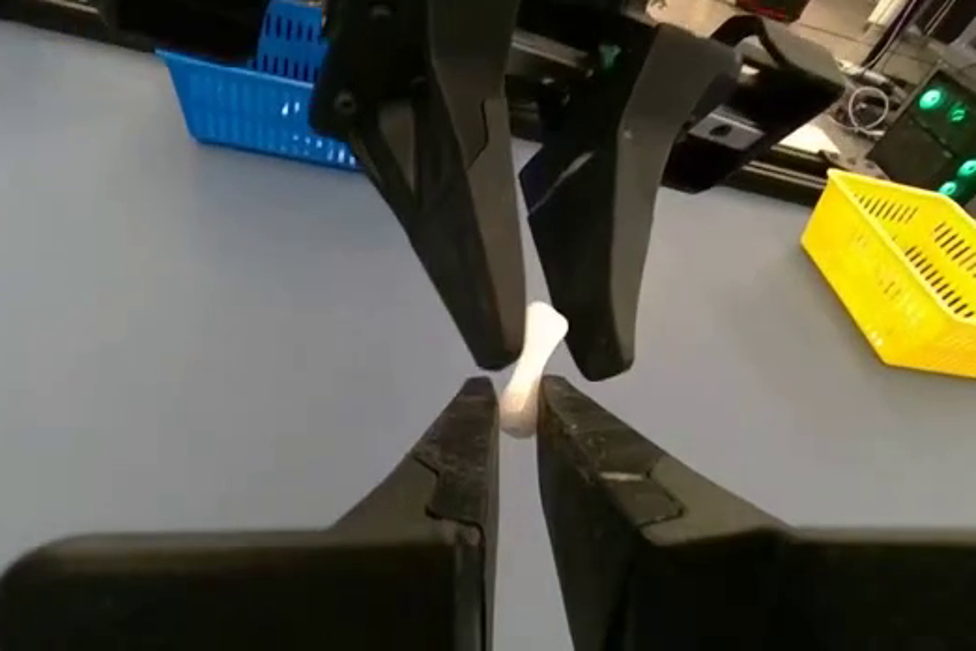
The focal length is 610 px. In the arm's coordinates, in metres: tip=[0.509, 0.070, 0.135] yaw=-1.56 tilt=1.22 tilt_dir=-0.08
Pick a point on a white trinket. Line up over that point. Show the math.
White trinket: pixel (522, 380)
Going straight down, the gripper lands: below the image
Offset right in the image ≈ -0.001 m
Offset up in the image ≈ 0.003 m
Image right, in the arm's axes = (cos(yaw), sin(yaw)) = (cos(-1.56), sin(-1.56)) = (0.011, -1.000)
Image up, in the arm's axes = (-sin(yaw), cos(yaw)) = (1.000, 0.011)
Move = offset right × image right + offset up × image up = -0.001 × (0.011, -1.000) + 0.003 × (1.000, 0.011) = (0.003, 0.001) m
Target = tip + move = (0.509, 0.070) + (0.003, 0.001) = (0.512, 0.071) m
Distance to move = √(0.003² + 0.001²) = 0.003 m
Already lined up (within 0.02 m)? 0.003 < 0.02, so yes
